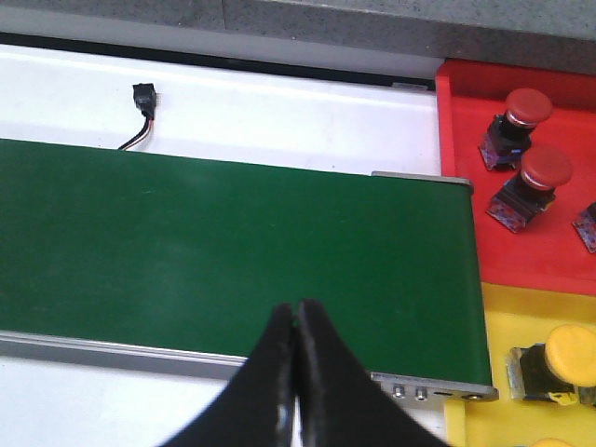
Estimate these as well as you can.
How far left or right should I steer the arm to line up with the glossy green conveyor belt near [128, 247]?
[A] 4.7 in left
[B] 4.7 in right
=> A
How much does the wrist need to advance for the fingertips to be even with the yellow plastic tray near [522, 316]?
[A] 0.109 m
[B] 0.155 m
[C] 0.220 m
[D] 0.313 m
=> C
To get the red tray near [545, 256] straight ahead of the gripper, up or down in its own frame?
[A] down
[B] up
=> A
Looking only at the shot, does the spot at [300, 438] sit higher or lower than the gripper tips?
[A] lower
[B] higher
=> A
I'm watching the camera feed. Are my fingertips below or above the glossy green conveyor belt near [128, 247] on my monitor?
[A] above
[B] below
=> B
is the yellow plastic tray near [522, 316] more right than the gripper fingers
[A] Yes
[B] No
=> A
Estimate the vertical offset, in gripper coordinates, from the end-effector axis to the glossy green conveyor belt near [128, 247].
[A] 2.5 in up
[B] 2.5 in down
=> B
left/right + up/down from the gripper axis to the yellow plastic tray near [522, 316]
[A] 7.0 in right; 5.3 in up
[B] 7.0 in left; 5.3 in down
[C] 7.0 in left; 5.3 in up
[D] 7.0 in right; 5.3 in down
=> D
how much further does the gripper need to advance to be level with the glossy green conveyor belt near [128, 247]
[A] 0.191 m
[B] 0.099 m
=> A
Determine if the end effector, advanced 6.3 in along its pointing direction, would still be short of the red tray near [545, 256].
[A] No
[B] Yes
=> B
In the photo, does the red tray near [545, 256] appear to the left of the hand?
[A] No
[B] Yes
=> A
